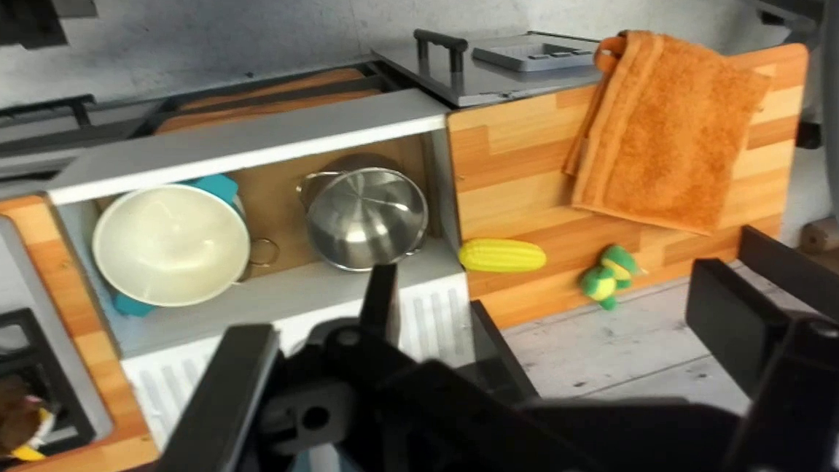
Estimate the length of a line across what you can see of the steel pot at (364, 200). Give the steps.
Actual span ~ 11.7 cm
Edge pixels: (307, 227), (423, 194)
Span in the image = sqrt((423 - 307)**2 + (227 - 194)**2) = 121 px
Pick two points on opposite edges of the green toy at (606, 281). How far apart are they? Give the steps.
Actual span ~ 6.3 cm
Edge pixels: (593, 299), (628, 252)
Span in the image = sqrt((628 - 593)**2 + (299 - 252)**2) = 59 px
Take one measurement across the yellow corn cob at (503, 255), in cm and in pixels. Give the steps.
Actual span ~ 8.8 cm
Edge pixels: (459, 255), (545, 255)
Span in the image = 545 - 459 = 86 px
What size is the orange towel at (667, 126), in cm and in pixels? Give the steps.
Actual span ~ 17.4 cm
Edge pixels: (641, 221), (690, 43)
Span in the image = sqrt((690 - 641)**2 + (221 - 43)**2) = 185 px
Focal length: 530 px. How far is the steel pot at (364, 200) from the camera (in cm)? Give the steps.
Distance from the camera = focal length * actual span / span in the image = 530 * 11.7 / 121 = 51.2 cm
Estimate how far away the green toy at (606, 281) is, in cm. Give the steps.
Distance from the camera = focal length * actual span / span in the image = 530 * 6.3 / 59 = 56.6 cm
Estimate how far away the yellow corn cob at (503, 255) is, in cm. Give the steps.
Distance from the camera = focal length * actual span / span in the image = 530 * 8.8 / 86 = 54.2 cm
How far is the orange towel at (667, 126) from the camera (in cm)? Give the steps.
Distance from the camera = focal length * actual span / span in the image = 530 * 17.4 / 185 = 49.8 cm
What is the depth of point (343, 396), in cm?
10.2
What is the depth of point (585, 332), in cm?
57.3
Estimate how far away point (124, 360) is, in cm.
47.1
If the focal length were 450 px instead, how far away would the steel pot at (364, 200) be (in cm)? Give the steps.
Distance from the camera = focal length * actual span / span in the image = 450 * 11.7 / 121 = 43.5 cm
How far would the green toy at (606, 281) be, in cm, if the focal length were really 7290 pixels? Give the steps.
Distance from the camera = focal length * actual span / span in the image = 7290 * 6.3 / 59 = 778.4 cm
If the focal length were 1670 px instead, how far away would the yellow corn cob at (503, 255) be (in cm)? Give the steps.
Distance from the camera = focal length * actual span / span in the image = 1670 * 8.8 / 86 = 170.9 cm
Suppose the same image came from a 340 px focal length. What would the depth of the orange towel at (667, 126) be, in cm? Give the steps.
Distance from the camera = focal length * actual span / span in the image = 340 * 17.4 / 185 = 32.0 cm
